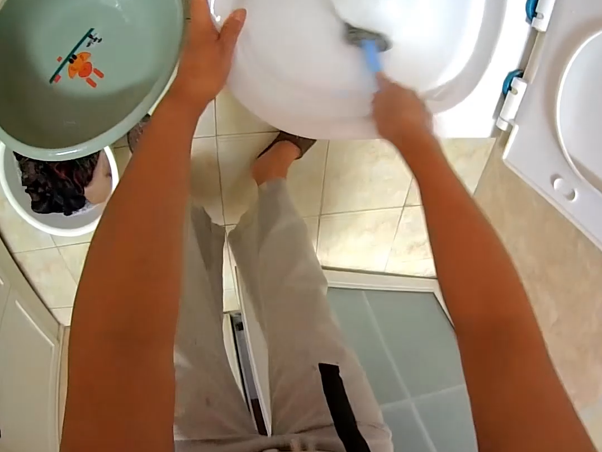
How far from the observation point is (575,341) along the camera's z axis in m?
0.76

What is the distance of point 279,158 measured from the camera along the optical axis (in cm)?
86.0

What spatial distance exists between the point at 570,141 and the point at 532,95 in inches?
3.47

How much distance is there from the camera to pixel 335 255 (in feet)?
4.04

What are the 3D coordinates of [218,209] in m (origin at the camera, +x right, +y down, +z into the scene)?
(-0.241, -0.046, 0.980)

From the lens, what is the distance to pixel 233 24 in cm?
32.3

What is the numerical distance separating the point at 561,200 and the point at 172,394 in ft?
1.68

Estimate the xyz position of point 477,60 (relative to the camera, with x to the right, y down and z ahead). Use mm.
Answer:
(286, -281, 472)

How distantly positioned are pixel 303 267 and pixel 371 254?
696mm

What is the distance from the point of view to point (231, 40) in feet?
1.06

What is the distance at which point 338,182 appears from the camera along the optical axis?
1026 mm

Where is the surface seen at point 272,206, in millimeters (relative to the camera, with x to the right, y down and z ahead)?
(-65, -44, 779)

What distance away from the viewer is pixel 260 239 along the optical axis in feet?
2.41

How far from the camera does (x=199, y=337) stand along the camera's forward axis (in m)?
0.52

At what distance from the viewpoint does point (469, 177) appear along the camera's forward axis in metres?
1.15
